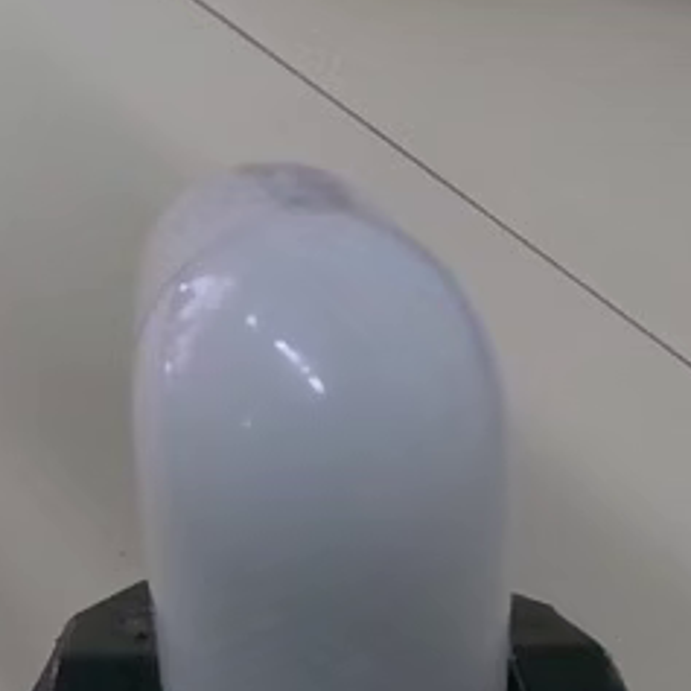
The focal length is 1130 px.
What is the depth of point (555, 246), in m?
0.27
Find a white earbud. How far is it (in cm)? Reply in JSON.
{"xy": [316, 395], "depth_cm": 6.2}
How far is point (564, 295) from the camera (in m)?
0.26
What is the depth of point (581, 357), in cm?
24.4
